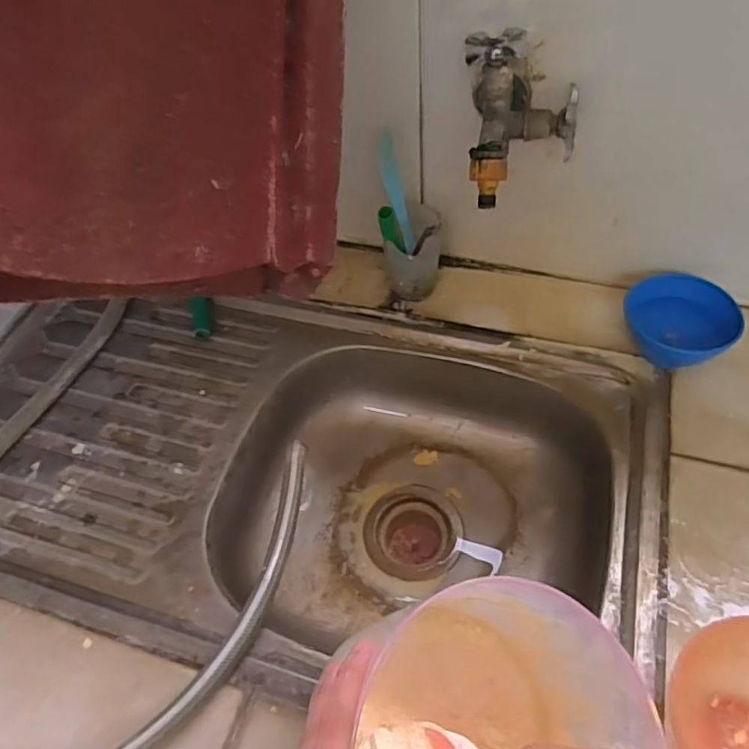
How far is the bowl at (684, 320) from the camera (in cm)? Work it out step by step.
Edge pixels: (624, 320), (745, 320)
Actual size ≈ 11.9 cm
Size in pixels = 745 − 624 = 121 px
Focal length ≈ 590 px
Depth = focal length × actual size / size in pixels = 590 × 11.9 / 121 = 58.0 cm
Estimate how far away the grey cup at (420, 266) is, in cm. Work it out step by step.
Edge pixels: (411, 202), (411, 302)
Actual size ≈ 11.3 cm
Size in pixels = 302 − 202 = 100 px
Depth = focal length × actual size / size in pixels = 590 × 11.3 / 100 = 66.7 cm
